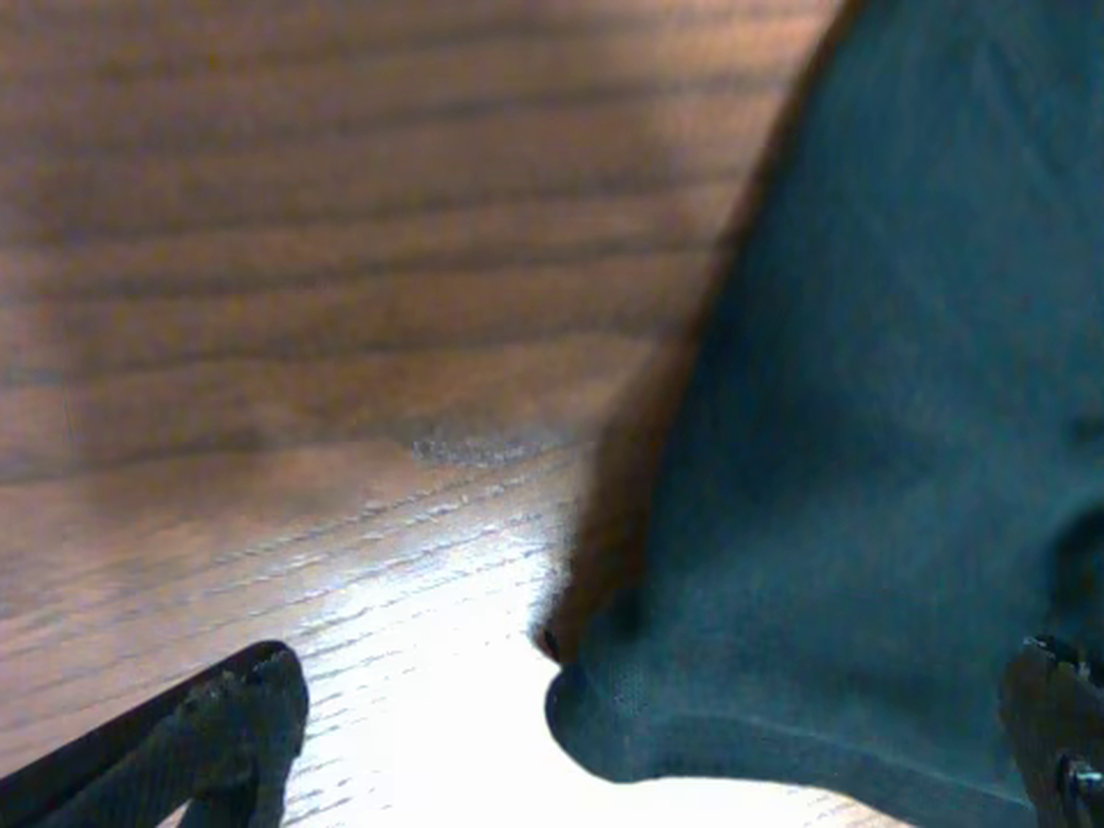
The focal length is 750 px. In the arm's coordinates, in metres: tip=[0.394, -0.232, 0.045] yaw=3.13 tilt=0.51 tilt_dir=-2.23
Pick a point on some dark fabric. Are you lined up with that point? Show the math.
Dark fabric: at (1031, 433)
Spot straight below the gripper: (565, 574)
Offset right in the image ≈ 0.107 m
Offset up in the image ≈ 0.026 m
Image right, in the arm's axes = (cos(yaw), sin(yaw)) = (cos(3.13), sin(3.13)) = (-1.000, 0.012)
Image up, in the arm's axes = (-sin(yaw), cos(yaw)) = (-0.012, -1.000)
Move = offset right × image right + offset up × image up = 0.107 × (-1.000, 0.012) + 0.026 × (-0.012, -1.000) = (-0.107, -0.025) m
New position = tip + move = (0.394, -0.232) + (-0.107, -0.025) = (0.287, -0.257) m
Distance to move = √((-0.107)² + (-0.025)²) = 0.110 m
Lined up (within 0.02 m)? 0.110 ≥ 0.02, so no
